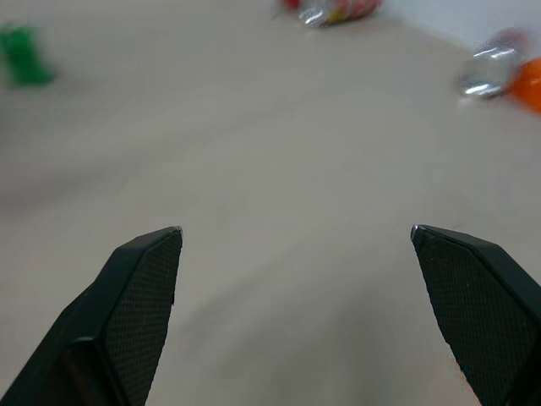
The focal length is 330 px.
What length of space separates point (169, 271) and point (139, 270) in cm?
2.0

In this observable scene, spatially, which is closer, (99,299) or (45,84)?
(99,299)

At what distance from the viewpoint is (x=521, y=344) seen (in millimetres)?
60

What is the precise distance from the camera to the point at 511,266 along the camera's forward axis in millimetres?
69

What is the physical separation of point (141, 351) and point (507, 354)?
7.1cm

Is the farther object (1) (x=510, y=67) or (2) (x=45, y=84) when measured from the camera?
(1) (x=510, y=67)

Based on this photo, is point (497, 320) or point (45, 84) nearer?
point (497, 320)

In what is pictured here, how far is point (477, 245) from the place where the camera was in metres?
0.077

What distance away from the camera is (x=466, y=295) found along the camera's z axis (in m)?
0.076

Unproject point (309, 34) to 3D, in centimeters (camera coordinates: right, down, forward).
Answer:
(6.0, -23.6, 46.8)

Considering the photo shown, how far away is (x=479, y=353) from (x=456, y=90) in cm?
41.5

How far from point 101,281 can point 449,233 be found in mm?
85

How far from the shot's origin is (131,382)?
6.3 cm

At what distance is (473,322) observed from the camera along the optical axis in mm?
73

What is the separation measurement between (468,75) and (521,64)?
0.071m

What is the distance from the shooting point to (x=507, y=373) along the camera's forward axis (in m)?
0.062

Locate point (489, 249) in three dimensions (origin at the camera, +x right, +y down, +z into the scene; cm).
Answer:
(5.0, 1.1, 7.4)

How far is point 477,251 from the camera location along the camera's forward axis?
7.5cm

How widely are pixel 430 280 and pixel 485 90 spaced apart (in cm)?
41.7

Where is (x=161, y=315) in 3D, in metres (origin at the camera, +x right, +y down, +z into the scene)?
(-0.026, 0.027, 0.080)

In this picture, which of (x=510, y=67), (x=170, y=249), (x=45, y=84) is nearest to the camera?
(x=170, y=249)

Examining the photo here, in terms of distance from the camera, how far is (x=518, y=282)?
6.4 centimetres

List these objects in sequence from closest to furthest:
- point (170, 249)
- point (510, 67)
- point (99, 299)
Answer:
1. point (99, 299)
2. point (170, 249)
3. point (510, 67)
